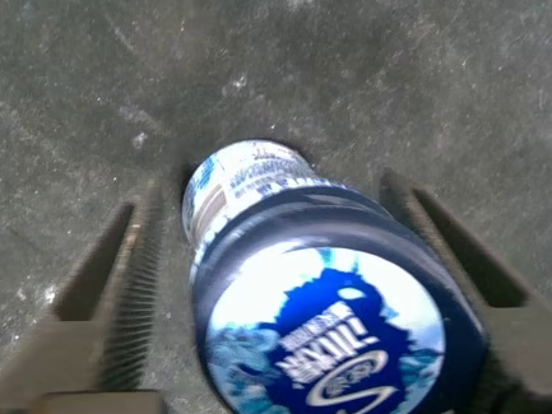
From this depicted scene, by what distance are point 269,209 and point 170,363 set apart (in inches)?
4.43

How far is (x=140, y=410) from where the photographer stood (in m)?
0.06

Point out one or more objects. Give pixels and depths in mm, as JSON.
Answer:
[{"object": "small dark blue jar", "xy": [316, 298], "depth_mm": 68}]

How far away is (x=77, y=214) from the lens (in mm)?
134

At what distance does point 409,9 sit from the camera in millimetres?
144

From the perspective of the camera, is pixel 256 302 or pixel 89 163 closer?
pixel 256 302

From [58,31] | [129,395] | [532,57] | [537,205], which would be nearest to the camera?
[129,395]

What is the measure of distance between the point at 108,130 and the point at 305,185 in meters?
0.08

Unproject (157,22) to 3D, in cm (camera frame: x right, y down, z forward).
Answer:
(-3.7, -5.7, 12.3)

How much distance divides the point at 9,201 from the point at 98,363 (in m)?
0.09

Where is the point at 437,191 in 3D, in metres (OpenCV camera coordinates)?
(0.064, -0.006, 0.170)

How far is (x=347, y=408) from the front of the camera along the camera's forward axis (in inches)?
2.97

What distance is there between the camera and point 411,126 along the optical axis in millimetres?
158

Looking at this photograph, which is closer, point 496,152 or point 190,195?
point 190,195

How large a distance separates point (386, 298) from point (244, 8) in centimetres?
10.2

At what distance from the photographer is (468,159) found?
6.66 inches

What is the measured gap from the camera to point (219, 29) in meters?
0.13

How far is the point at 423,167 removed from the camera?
0.17 m
